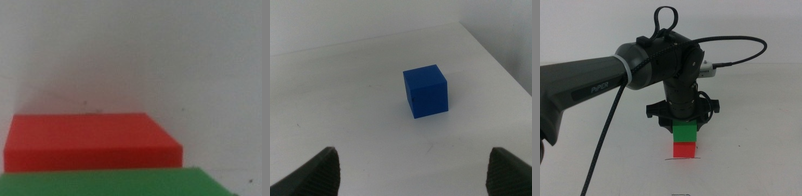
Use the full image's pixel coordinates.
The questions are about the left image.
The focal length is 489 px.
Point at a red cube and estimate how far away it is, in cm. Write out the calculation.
Location: (93, 142)
Edge pixels: (5, 143), (175, 141)
Size in pixels = sqrt((175 - 5)^2 + (143 - 141)^2) = 170 px
True size: about 5.3 cm
Distance = focal length * true size / size in pixels = 489 * 5.3 / 170 = 15.2 cm
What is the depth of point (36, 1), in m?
0.169
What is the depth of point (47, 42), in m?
0.172
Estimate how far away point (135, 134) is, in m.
0.160
